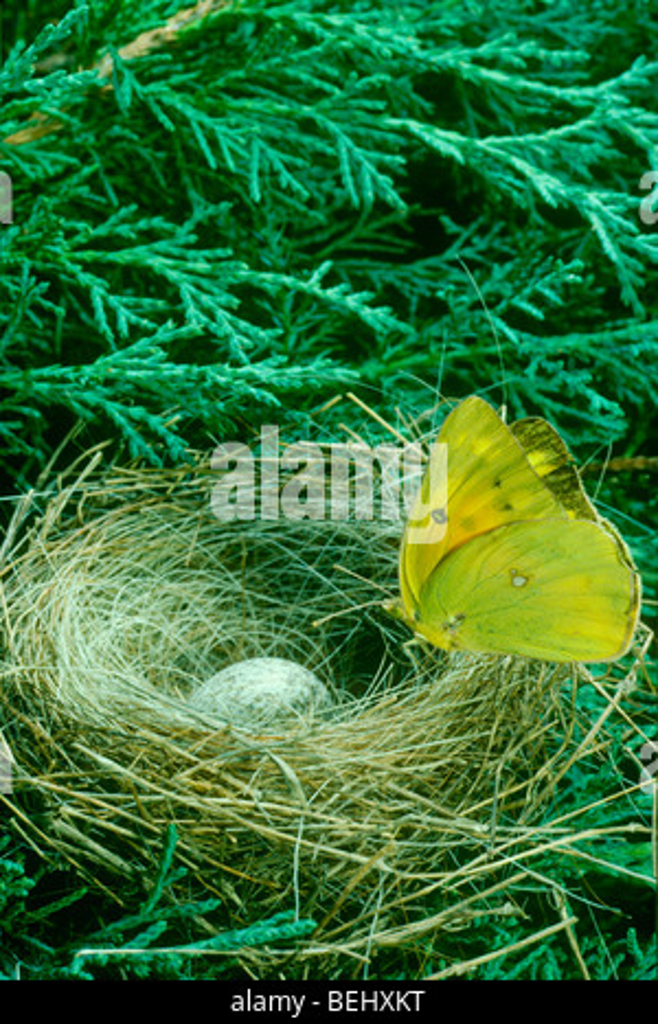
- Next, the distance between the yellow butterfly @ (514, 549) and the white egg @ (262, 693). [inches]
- ~1.5 inches
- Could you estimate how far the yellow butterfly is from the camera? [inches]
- The yellow butterfly sits about 7.3 inches away.
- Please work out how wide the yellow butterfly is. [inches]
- Probably around 1.0 inches.
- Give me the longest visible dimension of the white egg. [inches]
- It's 0.7 inches long.
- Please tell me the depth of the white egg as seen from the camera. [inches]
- It's roughly 7.8 inches from the lens.
